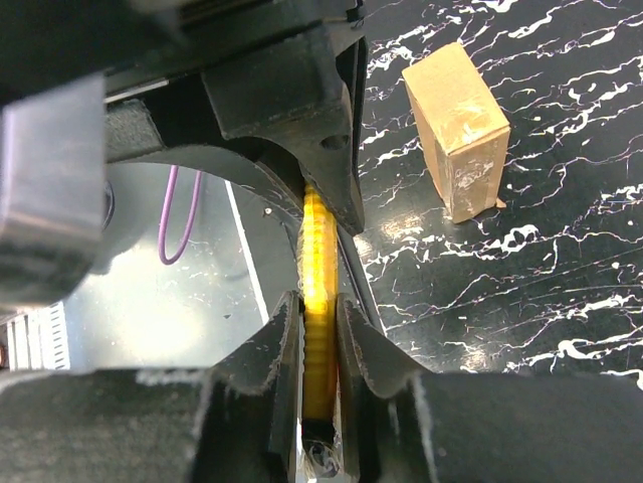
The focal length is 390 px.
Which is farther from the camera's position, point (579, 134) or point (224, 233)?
point (224, 233)

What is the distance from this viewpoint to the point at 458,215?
446 mm

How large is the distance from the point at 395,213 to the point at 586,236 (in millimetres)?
212

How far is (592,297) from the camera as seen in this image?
41.2cm

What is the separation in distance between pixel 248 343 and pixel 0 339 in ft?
2.610

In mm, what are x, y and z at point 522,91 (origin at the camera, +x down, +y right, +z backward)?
(-190, 243, -481)

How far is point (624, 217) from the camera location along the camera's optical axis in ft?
1.373

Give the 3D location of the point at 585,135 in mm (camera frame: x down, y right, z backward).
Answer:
(-127, 299, -448)

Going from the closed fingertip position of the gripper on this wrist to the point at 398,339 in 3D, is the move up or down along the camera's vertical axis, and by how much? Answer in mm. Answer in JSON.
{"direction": "down", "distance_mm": 91}

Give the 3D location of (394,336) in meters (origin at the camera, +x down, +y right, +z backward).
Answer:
(0.108, 0.082, -0.467)

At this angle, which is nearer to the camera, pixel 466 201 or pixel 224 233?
pixel 466 201

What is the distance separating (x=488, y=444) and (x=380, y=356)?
0.177 ft

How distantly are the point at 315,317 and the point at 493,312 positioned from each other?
36.9 cm

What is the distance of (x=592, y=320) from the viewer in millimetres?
408

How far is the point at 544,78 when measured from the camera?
0.476m

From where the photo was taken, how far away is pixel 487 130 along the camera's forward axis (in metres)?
0.298

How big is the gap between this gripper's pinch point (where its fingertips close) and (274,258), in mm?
390

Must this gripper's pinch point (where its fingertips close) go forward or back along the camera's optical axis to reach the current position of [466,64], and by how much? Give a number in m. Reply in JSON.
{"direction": "forward", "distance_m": 0.167}

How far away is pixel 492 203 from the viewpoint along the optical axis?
451 millimetres

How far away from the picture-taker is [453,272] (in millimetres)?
461

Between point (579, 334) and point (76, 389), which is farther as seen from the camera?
point (579, 334)

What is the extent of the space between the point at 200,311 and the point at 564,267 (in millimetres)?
460

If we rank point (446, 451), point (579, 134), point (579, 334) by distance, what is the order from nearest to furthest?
point (446, 451) < point (579, 334) < point (579, 134)

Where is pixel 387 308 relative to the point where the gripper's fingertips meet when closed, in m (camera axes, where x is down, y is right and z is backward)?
(0.056, 0.077, -0.327)

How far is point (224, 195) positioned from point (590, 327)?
1.597 ft

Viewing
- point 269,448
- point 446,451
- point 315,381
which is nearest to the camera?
point 446,451

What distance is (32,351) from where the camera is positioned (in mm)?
636
